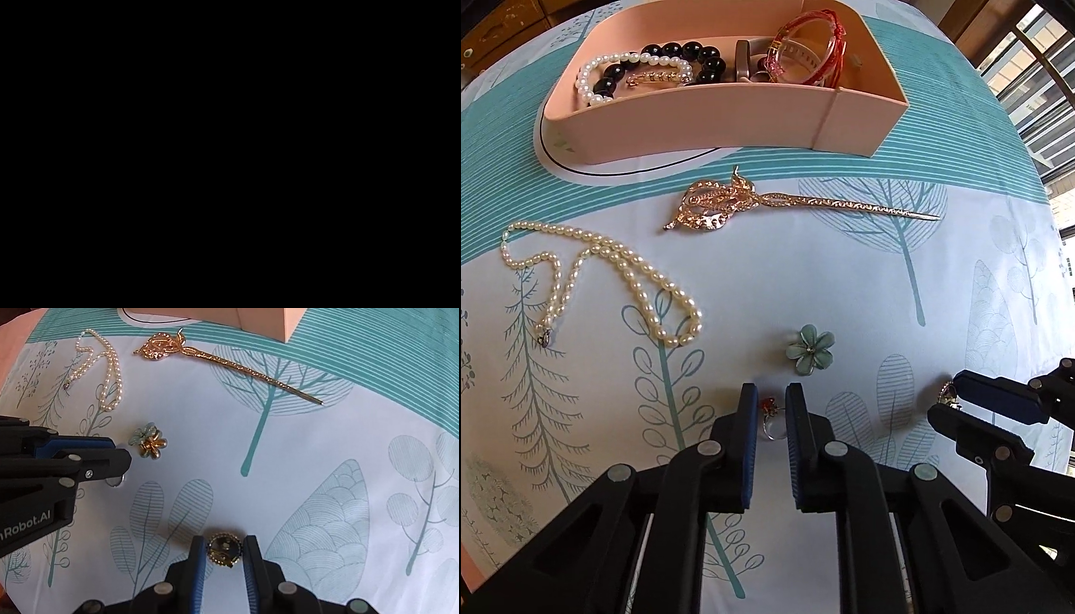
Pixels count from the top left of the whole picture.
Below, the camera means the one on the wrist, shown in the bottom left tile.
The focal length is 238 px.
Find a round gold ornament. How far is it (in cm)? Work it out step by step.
Pixel: (225, 550)
Edges: (218, 565), (231, 533)
Size in pixels = √((231 − 218)² + (565 − 533)²) = 35 px
Actual size ≈ 2.0 cm
Distance = focal length × actual size ÷ size in pixels = 238 × 2.0 ÷ 35 = 13.6 cm
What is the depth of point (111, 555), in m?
0.149
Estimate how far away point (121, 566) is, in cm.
14.6
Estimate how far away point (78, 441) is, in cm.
12.5
